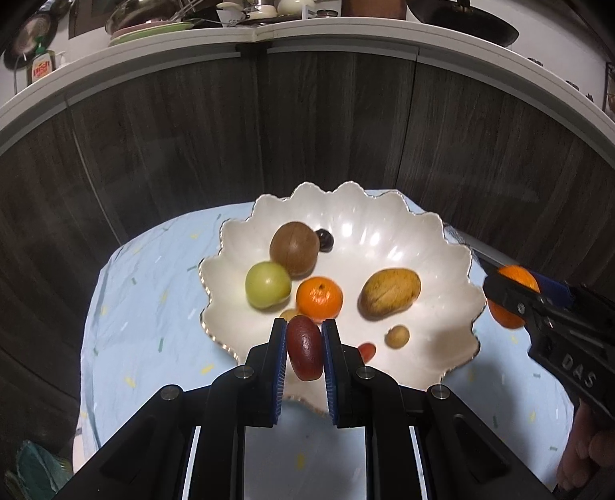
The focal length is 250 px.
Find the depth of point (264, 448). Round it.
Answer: approximately 0.15 m
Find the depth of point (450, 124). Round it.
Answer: approximately 0.34 m
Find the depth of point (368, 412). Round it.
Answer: approximately 0.06 m
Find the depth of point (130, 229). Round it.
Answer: approximately 0.40 m
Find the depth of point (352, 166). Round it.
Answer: approximately 0.52 m
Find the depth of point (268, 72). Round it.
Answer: approximately 0.47 m
